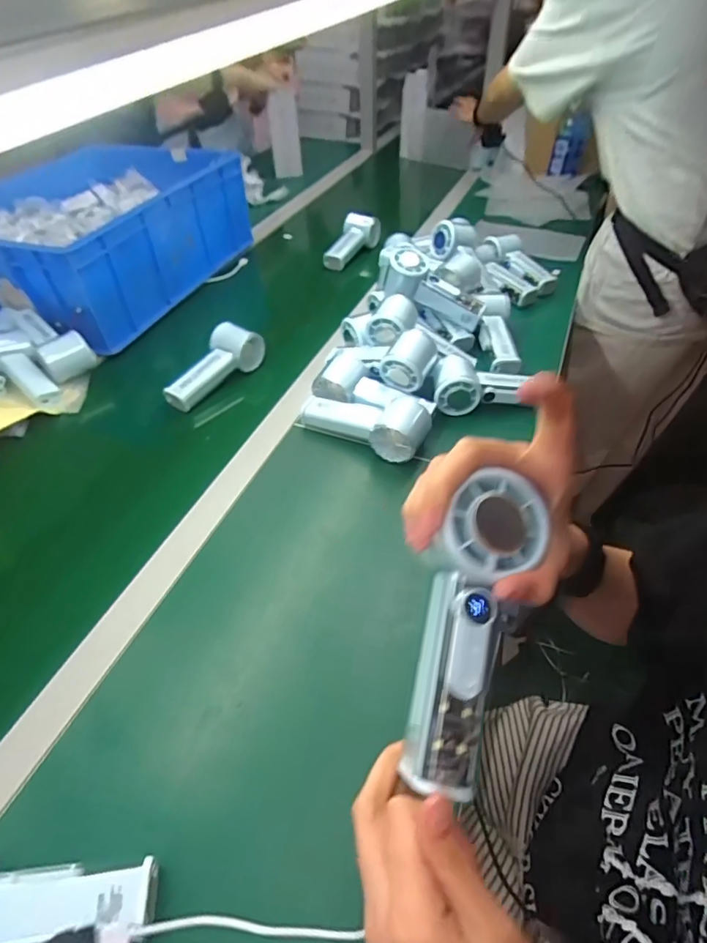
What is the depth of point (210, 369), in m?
0.66
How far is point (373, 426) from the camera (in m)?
0.57
